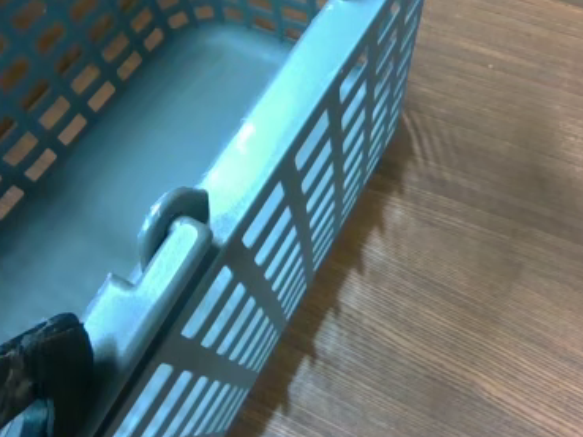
Sideways move to line up with the basket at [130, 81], please. (Unit: inches)
Answer: 8.1 in left
Along the approach direction, how far must the gripper still advance to reach the basket? (Unit: inches)
Answer: 14.7 in
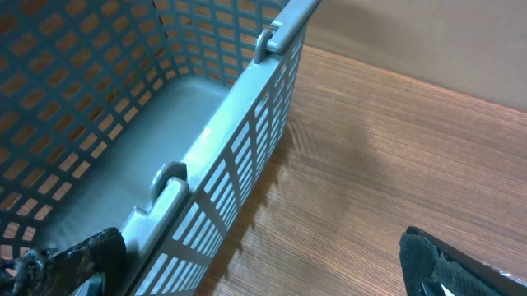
Sideways move to line up with the basket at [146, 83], please. (Unit: inches)
Answer: 7.7 in left
Along the approach direction, how far must the gripper still advance to reach the basket? (Unit: inches)
Answer: 14.7 in
